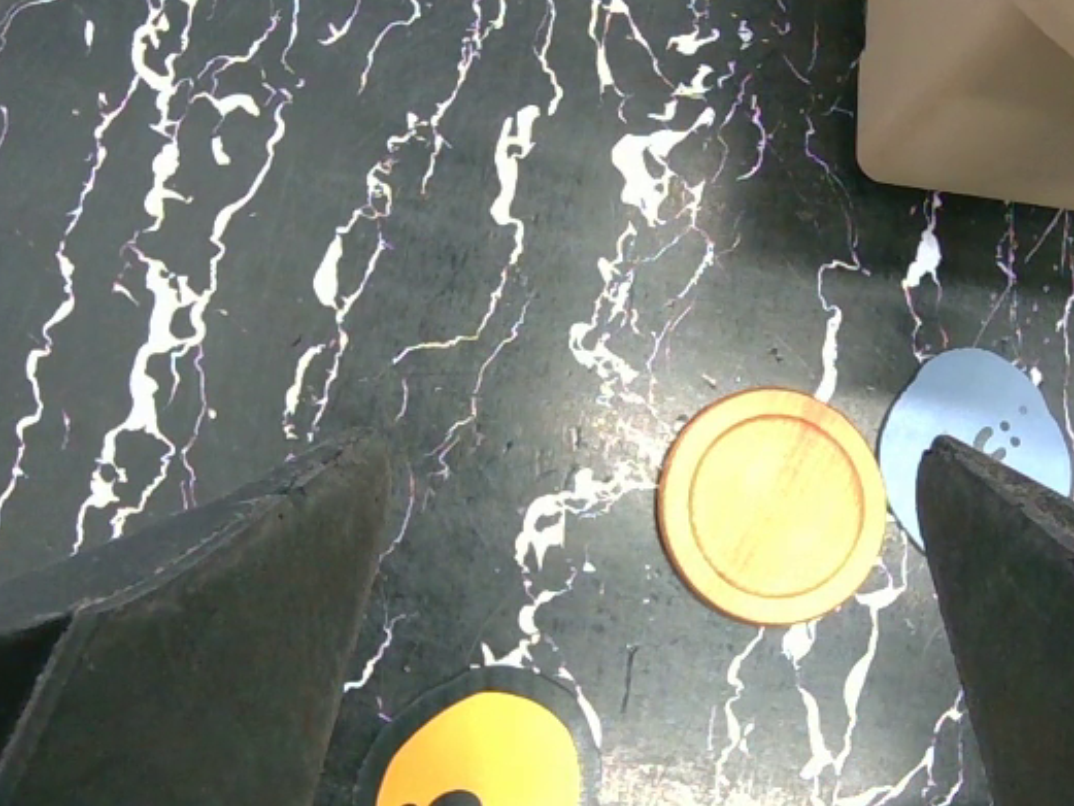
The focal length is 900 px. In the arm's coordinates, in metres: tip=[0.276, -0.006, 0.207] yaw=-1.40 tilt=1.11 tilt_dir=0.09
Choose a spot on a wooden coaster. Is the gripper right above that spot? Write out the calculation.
Wooden coaster: pixel (767, 491)
Going straight down, the gripper lands at: (568, 505)
Error right in the image: about 0.075 m
Error up in the image: about 0.006 m
Image right, in the arm's axes = (cos(yaw), sin(yaw)) = (cos(-1.40), sin(-1.40)) = (0.170, -0.985)
Image up, in the arm's axes = (-sin(yaw), cos(yaw)) = (0.985, 0.170)
Move = error right * image right + error up * image up = 0.075 * (0.170, -0.985) + 0.006 * (0.985, 0.170) = (0.019, -0.073) m
Target = tip + move = (0.276, -0.006) + (0.019, -0.073) = (0.295, -0.079) m
Distance to move = sqrt(0.019^2 + (-0.073)^2) = 0.075 m
Lined up (within 0.02 m)? 0.075 >= 0.02, so no
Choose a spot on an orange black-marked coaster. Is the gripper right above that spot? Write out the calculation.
Orange black-marked coaster: pixel (483, 763)
Going straight down, the gripper lands at: (568, 505)
Error right in the image: about -0.028 m
Error up in the image: about -0.091 m
Image right, in the arm's axes = (cos(yaw), sin(yaw)) = (cos(-1.40), sin(-1.40)) = (0.170, -0.985)
Image up, in the arm's axes = (-sin(yaw), cos(yaw)) = (0.985, 0.170)
Move = error right * image right + error up * image up = -0.028 * (0.170, -0.985) + (-0.091) * (0.985, 0.170) = (-0.094, 0.012) m
Target = tip + move = (0.276, -0.006) + (-0.094, 0.012) = (0.182, 0.006) m
Distance to move = sqrt((-0.094)^2 + 0.012^2) = 0.095 m
Lined up (within 0.02 m)? 0.095 >= 0.02, so no
